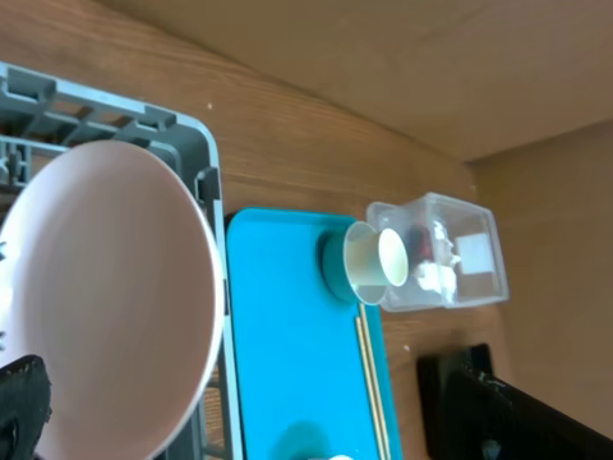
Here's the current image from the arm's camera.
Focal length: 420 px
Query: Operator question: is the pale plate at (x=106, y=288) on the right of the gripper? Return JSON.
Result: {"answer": false}
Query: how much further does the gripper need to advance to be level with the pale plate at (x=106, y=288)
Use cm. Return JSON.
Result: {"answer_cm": 13.5}
